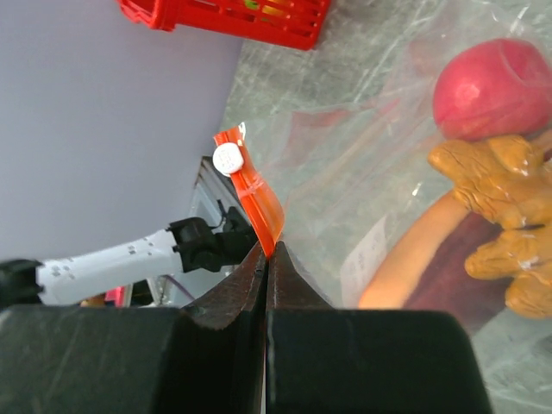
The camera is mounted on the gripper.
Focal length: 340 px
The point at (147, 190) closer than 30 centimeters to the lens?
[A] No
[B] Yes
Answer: A
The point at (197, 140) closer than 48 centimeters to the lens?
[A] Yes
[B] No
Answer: B
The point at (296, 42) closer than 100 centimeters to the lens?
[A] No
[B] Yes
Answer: B
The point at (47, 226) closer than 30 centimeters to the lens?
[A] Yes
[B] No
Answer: B
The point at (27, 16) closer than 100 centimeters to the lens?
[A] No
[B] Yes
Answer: B
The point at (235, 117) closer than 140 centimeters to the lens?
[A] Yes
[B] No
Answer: A
